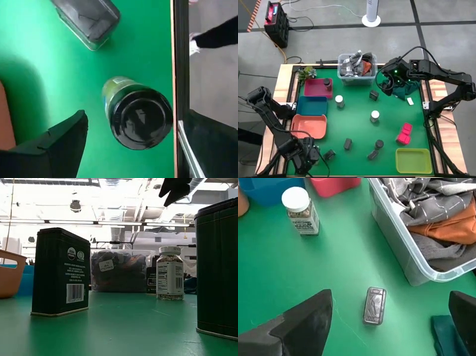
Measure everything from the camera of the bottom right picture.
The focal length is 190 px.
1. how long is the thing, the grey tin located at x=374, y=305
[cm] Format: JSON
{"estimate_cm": 6}
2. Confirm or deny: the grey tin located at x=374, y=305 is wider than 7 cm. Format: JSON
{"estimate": false}
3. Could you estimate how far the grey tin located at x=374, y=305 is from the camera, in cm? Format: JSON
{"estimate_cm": 31}
